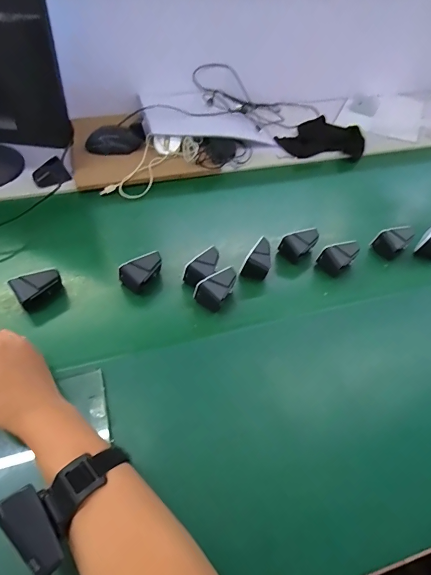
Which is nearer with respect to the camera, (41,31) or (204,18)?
(41,31)

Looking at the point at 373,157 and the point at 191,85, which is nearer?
the point at 373,157

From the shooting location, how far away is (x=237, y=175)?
78.3 cm

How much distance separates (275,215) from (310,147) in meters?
0.195

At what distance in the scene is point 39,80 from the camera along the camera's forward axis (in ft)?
2.091

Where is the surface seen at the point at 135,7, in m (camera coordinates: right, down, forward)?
(-0.180, -0.634, 0.830)

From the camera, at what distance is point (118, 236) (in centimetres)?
69.5

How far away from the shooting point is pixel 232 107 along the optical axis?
0.909 m

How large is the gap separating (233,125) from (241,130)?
22 mm

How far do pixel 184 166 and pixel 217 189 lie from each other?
0.083 m

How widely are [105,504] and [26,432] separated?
117mm

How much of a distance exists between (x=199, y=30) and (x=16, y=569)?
1.078 metres

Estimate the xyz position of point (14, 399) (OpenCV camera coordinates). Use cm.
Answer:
(-20.5, 11.5, 37.4)

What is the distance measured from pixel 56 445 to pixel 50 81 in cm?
59.1

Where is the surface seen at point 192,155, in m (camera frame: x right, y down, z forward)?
(-0.048, -0.280, 0.779)

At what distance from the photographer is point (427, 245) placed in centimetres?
63.2

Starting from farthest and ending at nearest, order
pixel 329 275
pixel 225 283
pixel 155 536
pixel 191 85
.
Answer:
1. pixel 191 85
2. pixel 329 275
3. pixel 225 283
4. pixel 155 536

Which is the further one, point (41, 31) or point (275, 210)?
point (275, 210)

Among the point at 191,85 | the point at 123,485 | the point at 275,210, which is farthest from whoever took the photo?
the point at 191,85

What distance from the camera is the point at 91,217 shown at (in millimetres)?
688

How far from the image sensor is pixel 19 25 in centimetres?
56.0

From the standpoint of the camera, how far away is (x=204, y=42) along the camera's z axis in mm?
946

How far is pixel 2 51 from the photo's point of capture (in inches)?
23.59
